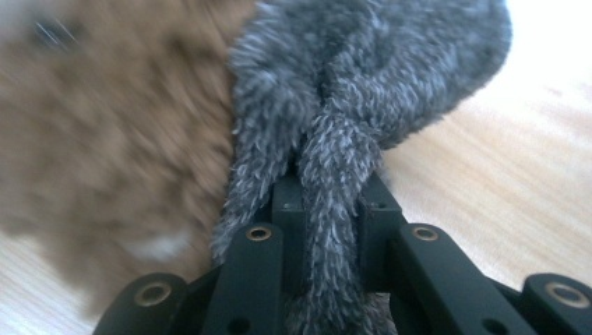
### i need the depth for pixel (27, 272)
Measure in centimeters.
13.6 cm.

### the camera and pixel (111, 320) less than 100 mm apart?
Yes.

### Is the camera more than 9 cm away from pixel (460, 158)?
Yes.

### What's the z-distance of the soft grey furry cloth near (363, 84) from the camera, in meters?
0.094 m.

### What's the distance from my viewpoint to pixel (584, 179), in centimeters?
16.1 cm.

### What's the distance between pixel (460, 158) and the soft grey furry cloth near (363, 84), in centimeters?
10.0 cm.

